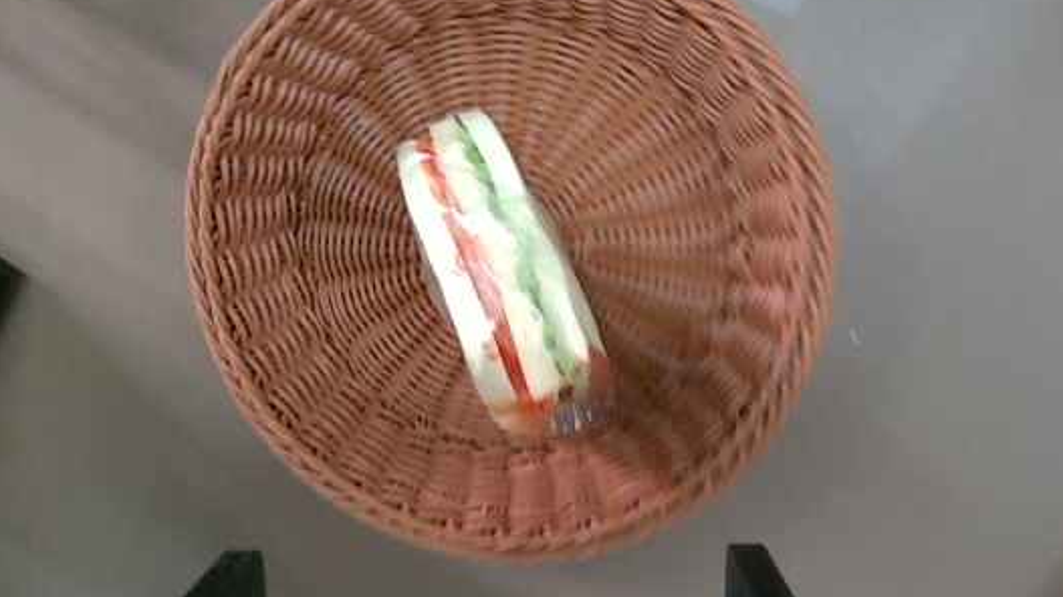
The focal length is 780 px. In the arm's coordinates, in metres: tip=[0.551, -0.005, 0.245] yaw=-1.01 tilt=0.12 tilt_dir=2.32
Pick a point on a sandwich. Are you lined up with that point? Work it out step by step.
Sandwich: pixel (501, 275)
Where the gripper would land: (553, 352)
Offset right in the picture ≈ -0.022 m
Offset up in the picture ≈ 0.025 m
Picture right, in the arm's axes = (cos(yaw), sin(yaw)) = (cos(-1.01), sin(-1.01)) = (0.532, -0.847)
Picture up, in the arm's axes = (-sin(yaw), cos(yaw)) = (0.847, 0.532)
Move = offset right × picture right + offset up × picture up = -0.022 × (0.532, -0.847) + 0.025 × (0.847, 0.532) = (0.009, 0.032) m
Goal = tip + move = (0.551, -0.005) + (0.009, 0.032) = (0.560, 0.027) m
Length of the move = √(0.009² + 0.032²) = 0.033 m
Lined up (within 0.02 m)? 0.033 ≥ 0.02, so no
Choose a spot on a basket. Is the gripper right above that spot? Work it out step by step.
Basket: pixel (704, 142)
Where the gripper would land: (553, 352)
Offset right in the picture ≈ 0.061 m
Offset up in the picture ≈ 0.073 m
Picture right, in the arm's axes = (cos(yaw), sin(yaw)) = (cos(-1.01), sin(-1.01)) = (0.532, -0.847)
Picture up, in the arm's axes = (-sin(yaw), cos(yaw)) = (0.847, 0.532)
Move = offset right × picture right + offset up × picture up = 0.061 × (0.532, -0.847) + 0.073 × (0.847, 0.532) = (0.094, -0.013) m
Goal = tip + move = (0.551, -0.005) + (0.094, -0.013) = (0.645, -0.018) m
Length of the move = √(0.094² + (-0.013)²) = 0.095 m
Lined up (within 0.02 m)? 0.095 ≥ 0.02, so no
